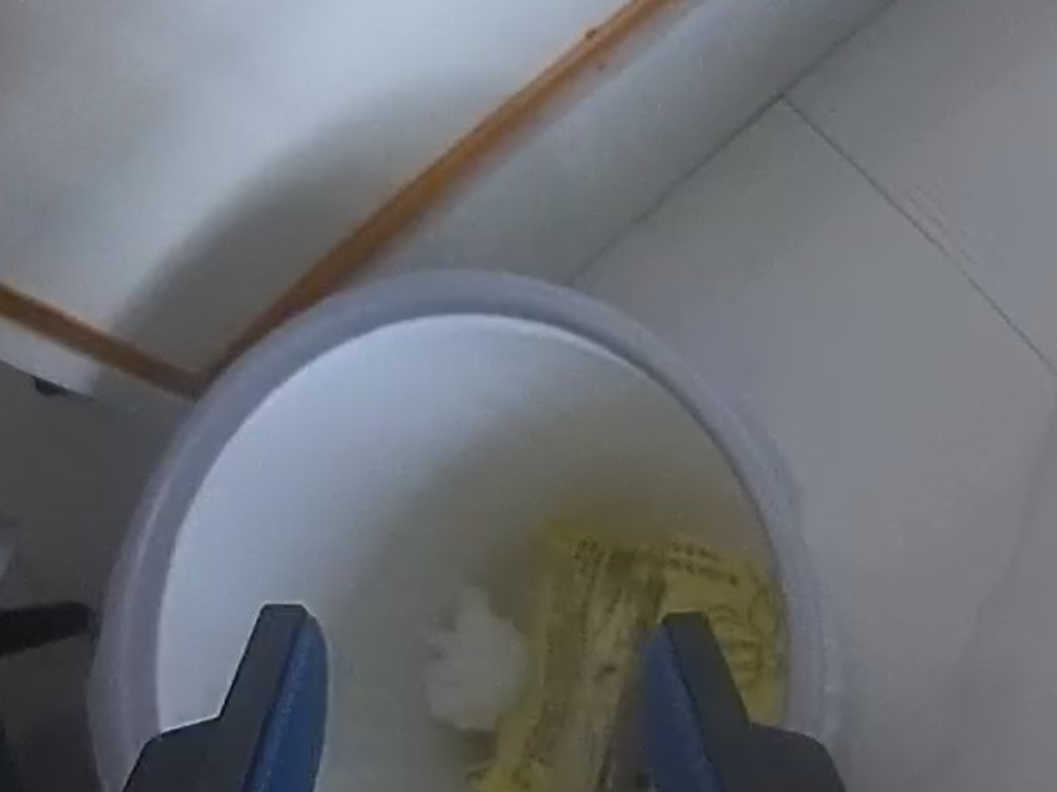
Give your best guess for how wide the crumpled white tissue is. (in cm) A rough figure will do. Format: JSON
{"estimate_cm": 4}

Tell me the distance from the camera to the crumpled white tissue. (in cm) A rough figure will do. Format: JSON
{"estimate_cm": 40}

